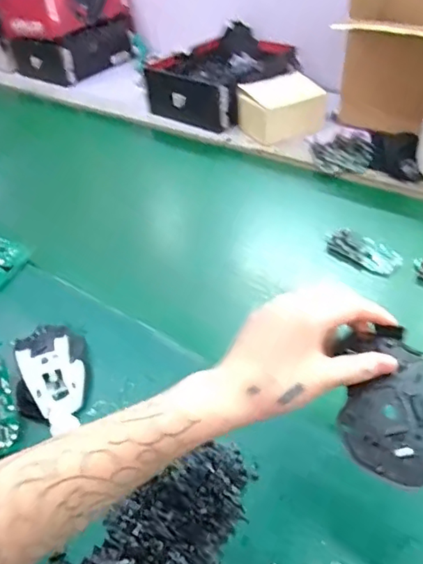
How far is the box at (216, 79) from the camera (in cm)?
103.1
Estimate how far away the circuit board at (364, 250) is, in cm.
67.0
